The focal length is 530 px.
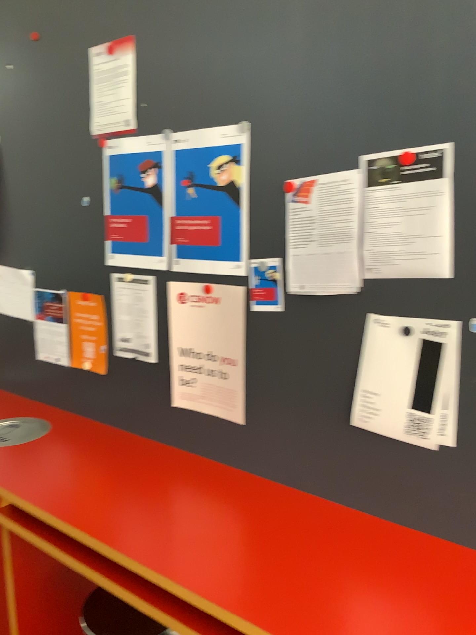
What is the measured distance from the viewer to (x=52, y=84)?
190cm

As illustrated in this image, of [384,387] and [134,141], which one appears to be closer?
[384,387]

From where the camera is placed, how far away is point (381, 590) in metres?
1.10

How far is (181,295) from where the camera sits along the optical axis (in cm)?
167

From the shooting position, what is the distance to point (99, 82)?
1758 mm

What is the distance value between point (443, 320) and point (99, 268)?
3.87 feet

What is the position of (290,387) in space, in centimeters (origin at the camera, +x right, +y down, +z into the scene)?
(15, 21, 148)

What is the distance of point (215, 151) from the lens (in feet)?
4.98

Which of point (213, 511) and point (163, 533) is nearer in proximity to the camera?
point (163, 533)

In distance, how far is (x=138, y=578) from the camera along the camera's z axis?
1.24 meters

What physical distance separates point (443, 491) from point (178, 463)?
79 cm

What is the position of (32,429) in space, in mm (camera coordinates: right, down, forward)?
(-750, 434, 1941)

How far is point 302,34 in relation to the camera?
4.35ft

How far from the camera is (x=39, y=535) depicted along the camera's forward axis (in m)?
1.43

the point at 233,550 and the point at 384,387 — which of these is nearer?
the point at 233,550

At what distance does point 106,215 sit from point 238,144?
580 millimetres

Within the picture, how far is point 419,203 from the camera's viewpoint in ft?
3.99

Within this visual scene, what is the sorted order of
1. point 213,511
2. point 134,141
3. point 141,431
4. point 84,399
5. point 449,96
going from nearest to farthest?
point 449,96 → point 213,511 → point 134,141 → point 141,431 → point 84,399

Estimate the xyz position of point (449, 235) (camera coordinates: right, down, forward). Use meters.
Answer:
(0.47, -0.17, 1.18)

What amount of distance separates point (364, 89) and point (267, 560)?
1.11 meters

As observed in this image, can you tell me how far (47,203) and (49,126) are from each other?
0.28 meters

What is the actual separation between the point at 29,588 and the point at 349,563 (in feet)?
3.82

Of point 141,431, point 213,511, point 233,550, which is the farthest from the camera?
point 141,431
